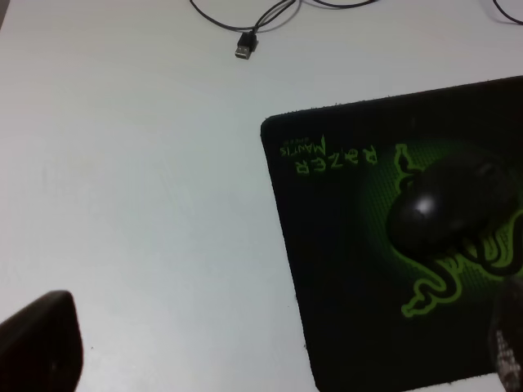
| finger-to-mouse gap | 266mm. |
